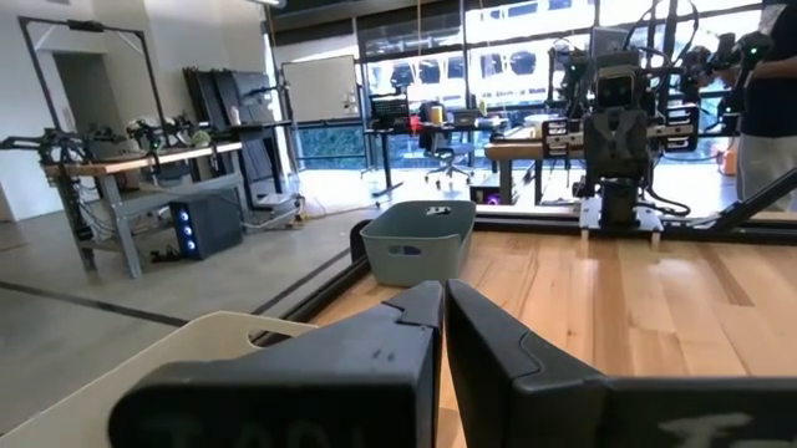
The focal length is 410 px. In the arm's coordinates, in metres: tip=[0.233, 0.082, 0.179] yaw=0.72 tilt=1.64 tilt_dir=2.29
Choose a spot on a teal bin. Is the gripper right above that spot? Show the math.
Teal bin: at (411, 259)
Going straight down, the gripper lands: below the picture
Offset right in the picture ≈ -0.011 m
Offset up in the picture ≈ 0.406 m
Picture right, in the arm's axes = (cos(yaw), sin(yaw)) = (cos(0.72), sin(0.72)) = (0.752, 0.659)
Picture up, in the arm's axes = (-sin(yaw), cos(yaw)) = (-0.659, 0.752)
Move = offset right × picture right + offset up × picture up = -0.011 × (0.752, 0.659) + 0.406 × (-0.659, 0.752) = (-0.276, 0.298) m
Target = tip + move = (0.233, 0.082) + (-0.276, 0.298) = (-0.043, 0.380) m
Distance to move = √((-0.276)² + 0.298²) = 0.406 m
Lined up (within 0.02 m)? 0.406 ≥ 0.02, so no
